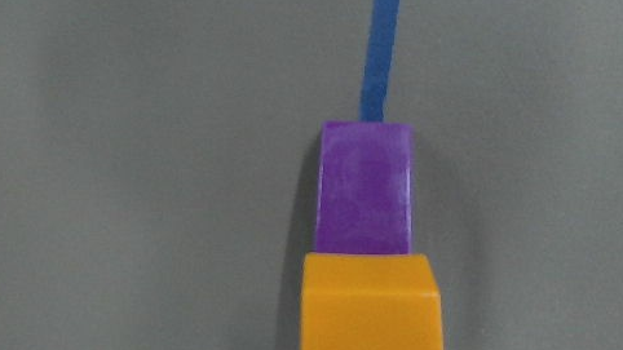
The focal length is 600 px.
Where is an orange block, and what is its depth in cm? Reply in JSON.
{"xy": [372, 329], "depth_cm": 13.6}
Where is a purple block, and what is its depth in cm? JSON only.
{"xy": [363, 199], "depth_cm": 19.4}
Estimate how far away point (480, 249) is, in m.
0.221
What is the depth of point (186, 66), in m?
0.235
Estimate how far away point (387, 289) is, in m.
0.139
